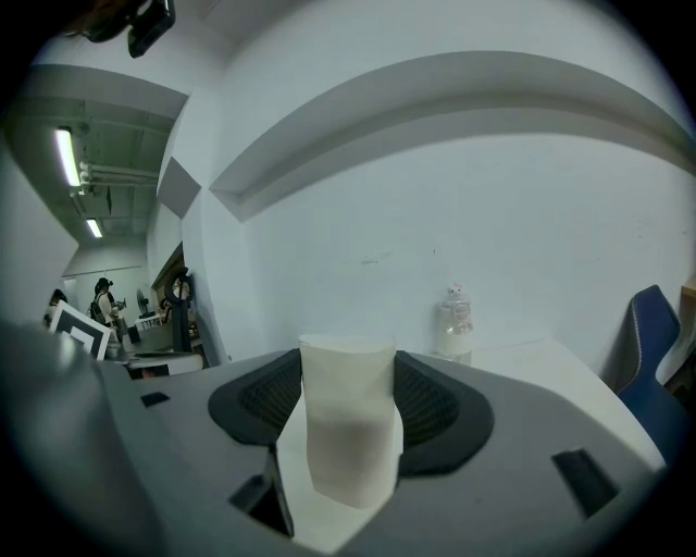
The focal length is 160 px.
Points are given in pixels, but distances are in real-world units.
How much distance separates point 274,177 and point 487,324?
83.7 cm

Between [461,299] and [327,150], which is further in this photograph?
[327,150]

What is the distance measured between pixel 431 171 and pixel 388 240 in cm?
20.9

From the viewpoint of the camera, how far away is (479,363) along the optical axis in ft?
1.095

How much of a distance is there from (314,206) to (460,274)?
45.8 centimetres

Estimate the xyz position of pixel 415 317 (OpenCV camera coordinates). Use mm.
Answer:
(181, 112, 418)

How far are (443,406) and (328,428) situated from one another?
0.249ft

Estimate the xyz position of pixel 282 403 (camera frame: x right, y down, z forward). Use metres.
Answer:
(-0.034, 0.065, 0.068)

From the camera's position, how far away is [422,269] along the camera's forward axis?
39.3 centimetres

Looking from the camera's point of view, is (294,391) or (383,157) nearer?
(294,391)

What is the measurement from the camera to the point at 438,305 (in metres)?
0.388

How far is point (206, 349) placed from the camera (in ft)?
2.223

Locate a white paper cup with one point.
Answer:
(348,430)

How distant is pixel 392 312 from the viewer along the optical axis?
44.4cm

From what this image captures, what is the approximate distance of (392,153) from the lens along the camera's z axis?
371 millimetres

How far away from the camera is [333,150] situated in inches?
17.03

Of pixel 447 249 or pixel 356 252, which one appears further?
pixel 356 252

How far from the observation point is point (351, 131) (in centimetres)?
39.8
